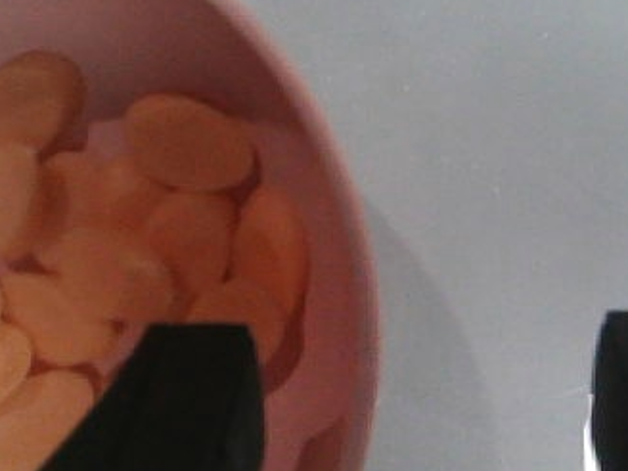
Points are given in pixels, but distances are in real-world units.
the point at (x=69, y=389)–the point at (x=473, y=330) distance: 8.0 centimeters
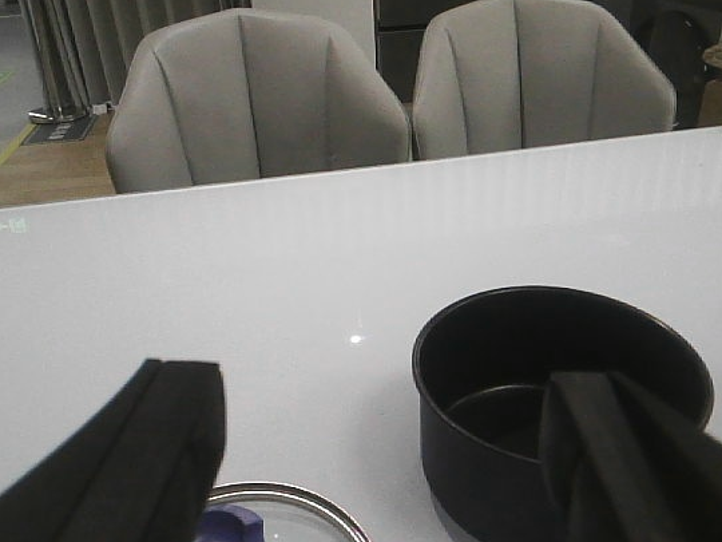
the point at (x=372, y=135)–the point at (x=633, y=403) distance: 104.0 centimeters
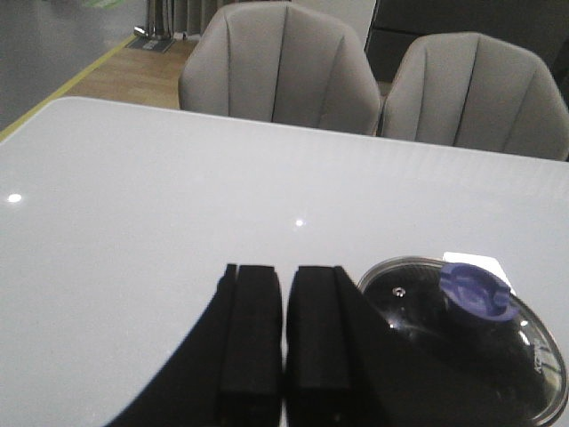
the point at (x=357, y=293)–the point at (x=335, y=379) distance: 2.4 centimeters
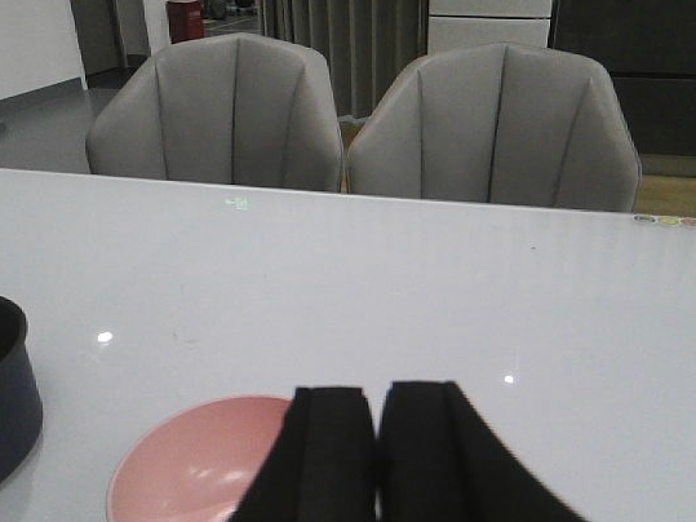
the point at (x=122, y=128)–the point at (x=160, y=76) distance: 12.5 centimeters
